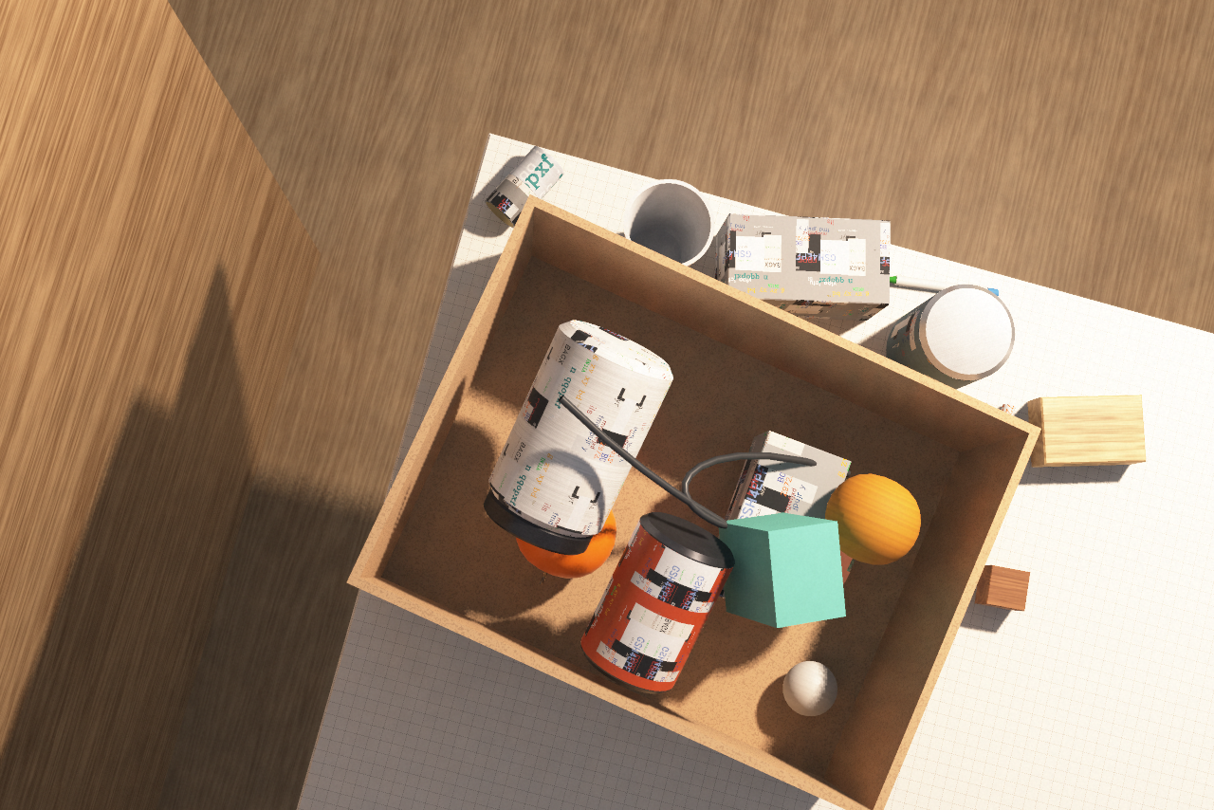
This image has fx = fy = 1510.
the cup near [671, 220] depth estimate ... 1.21 meters.
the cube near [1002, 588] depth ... 1.20 meters.
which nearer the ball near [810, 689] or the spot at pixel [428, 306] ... The ball near [810, 689].
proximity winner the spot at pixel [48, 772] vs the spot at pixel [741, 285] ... The spot at pixel [741, 285].
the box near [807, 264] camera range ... 1.17 meters.
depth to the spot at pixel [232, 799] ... 1.99 meters.
